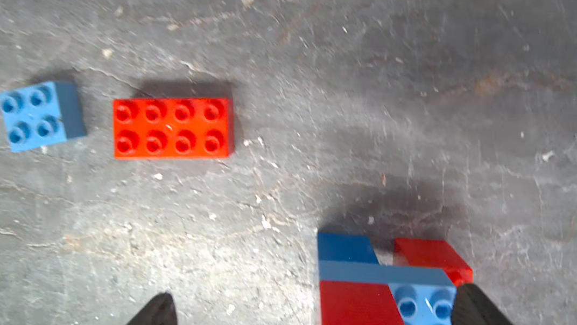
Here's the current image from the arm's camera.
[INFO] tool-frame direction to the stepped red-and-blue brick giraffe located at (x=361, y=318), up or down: down
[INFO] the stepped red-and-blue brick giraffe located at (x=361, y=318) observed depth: 13.7cm
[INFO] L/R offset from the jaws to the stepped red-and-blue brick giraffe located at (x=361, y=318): 1.8cm right
